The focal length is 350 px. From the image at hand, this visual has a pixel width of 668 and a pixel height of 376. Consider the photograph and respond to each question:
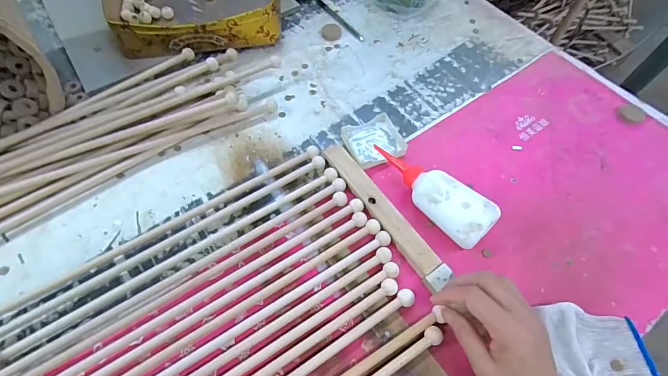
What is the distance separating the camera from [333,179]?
0.478m

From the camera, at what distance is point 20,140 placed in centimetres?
46.0

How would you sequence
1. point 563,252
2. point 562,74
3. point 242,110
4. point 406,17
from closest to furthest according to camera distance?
point 563,252 → point 242,110 → point 562,74 → point 406,17

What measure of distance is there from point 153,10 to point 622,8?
1584 mm

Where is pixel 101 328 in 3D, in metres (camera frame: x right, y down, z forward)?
(-0.255, 0.153, 0.385)

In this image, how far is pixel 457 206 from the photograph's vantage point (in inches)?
16.06

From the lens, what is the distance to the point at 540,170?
496 millimetres

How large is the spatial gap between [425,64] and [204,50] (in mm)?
377

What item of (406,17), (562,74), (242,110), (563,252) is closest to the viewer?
(563,252)

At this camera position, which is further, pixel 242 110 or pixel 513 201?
pixel 242 110

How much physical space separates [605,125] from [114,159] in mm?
727

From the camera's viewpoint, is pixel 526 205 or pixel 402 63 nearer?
pixel 526 205

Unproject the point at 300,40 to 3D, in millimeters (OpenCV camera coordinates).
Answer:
(-59, -262, 626)

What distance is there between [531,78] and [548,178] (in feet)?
0.636

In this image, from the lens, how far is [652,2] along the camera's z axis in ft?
4.389

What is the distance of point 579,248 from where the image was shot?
44.0 centimetres

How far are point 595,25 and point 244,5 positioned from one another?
1.374 m

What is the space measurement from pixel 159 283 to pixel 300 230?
0.175 m

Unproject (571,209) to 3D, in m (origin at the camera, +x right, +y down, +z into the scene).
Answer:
(0.315, 0.029, 0.467)

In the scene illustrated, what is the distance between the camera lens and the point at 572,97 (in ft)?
1.846

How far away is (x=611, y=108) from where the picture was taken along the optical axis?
1.819 feet

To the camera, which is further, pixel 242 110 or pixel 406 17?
pixel 406 17

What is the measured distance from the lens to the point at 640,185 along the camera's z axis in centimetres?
48.5
